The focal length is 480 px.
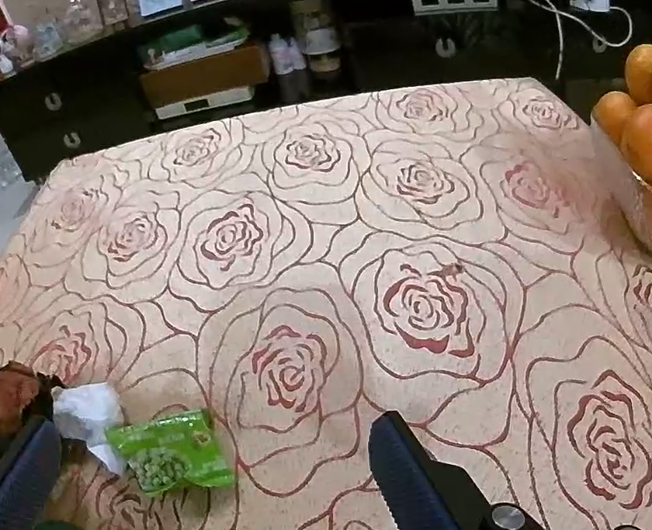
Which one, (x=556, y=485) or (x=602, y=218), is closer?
(x=556, y=485)

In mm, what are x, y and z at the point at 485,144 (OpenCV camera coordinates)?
(157, -114, 434)

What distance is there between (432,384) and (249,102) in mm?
1235

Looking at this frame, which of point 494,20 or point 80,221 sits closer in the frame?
point 80,221

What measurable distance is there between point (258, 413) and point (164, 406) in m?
0.060

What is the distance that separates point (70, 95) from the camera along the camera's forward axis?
118.9cm

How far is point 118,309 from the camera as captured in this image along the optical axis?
13.09 inches

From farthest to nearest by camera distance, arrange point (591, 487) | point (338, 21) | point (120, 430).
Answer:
point (338, 21)
point (120, 430)
point (591, 487)

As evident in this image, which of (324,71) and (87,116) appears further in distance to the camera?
(324,71)

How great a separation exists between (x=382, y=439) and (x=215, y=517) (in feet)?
0.472

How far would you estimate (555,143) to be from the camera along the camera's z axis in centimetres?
42.2

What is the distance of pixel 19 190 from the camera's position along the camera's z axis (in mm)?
1503

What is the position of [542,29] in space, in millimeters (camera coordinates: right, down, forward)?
(618, -629, 1094)

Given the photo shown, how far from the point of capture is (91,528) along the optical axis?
0.204m

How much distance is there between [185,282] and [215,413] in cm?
12.1

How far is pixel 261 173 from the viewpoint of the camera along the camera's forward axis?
45.0 cm

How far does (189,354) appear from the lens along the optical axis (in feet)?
0.957

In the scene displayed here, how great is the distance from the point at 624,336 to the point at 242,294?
259 mm

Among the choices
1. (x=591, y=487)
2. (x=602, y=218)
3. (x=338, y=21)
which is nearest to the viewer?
(x=591, y=487)

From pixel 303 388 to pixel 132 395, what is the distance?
10.8 cm

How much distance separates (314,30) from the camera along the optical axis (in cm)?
130.8

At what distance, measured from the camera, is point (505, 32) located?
1105 millimetres

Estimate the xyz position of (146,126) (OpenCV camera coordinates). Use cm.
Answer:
(-51.0, -41.9, 130.0)
